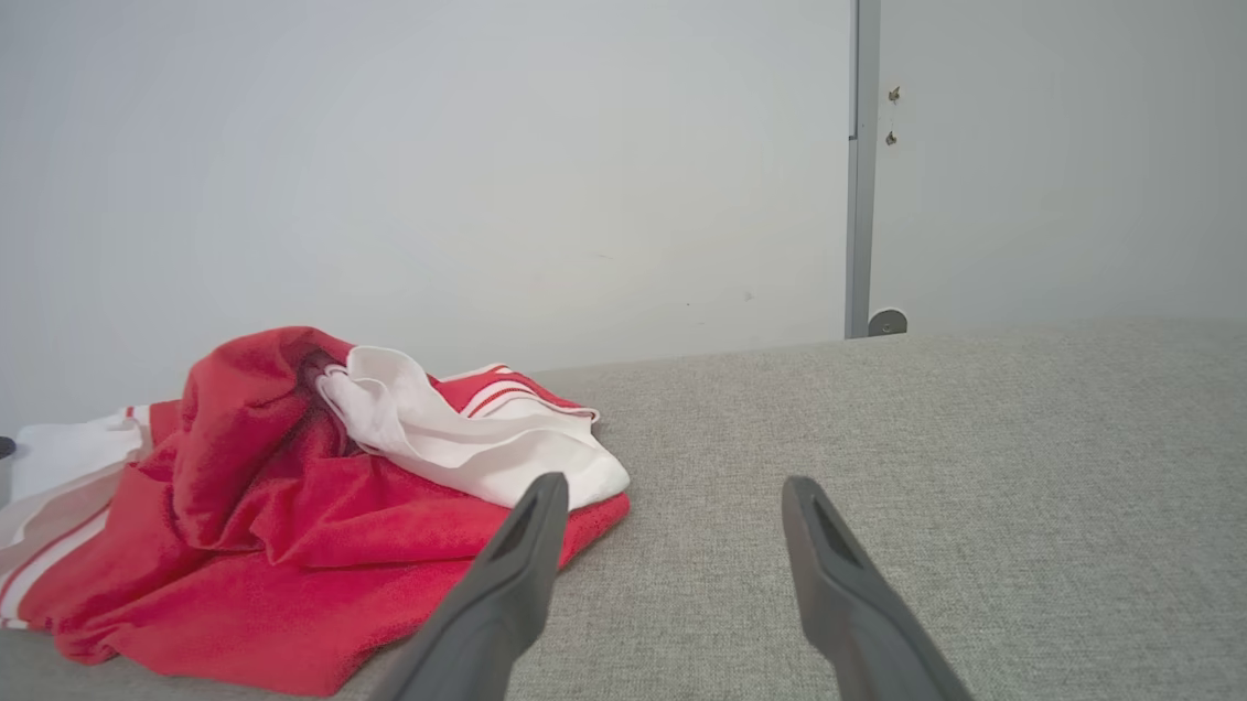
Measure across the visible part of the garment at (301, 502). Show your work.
True span ≈ 14.1 cm
Edge pixels: (274, 690), (326, 334)
Span in pixels = √((326 - 274)² + (690 - 334)²) = 360 px
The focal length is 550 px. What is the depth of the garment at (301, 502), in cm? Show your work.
Depth = focal length · true span / span in pixels = 550 · 14.1 / 360 = 21.5 cm
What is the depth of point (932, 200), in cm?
59.5
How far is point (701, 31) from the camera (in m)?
0.480
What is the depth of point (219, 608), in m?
0.218
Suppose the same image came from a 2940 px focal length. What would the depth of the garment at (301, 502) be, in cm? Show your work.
Depth = focal length · true span / span in pixels = 2940 · 14.1 / 360 = 115.2 cm
